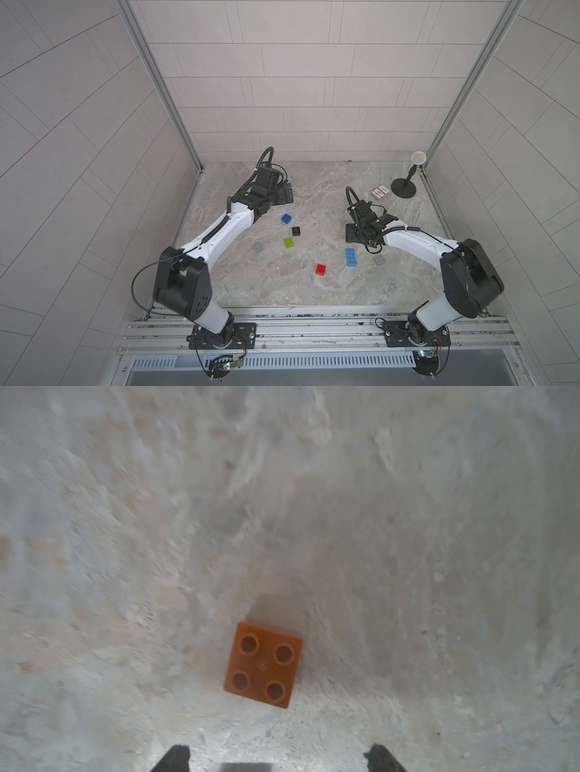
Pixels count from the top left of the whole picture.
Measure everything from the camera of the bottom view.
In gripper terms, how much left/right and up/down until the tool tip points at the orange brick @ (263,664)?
left by 7 mm and up by 3 mm
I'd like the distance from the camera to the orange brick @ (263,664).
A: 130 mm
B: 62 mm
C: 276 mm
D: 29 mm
A: 130 mm
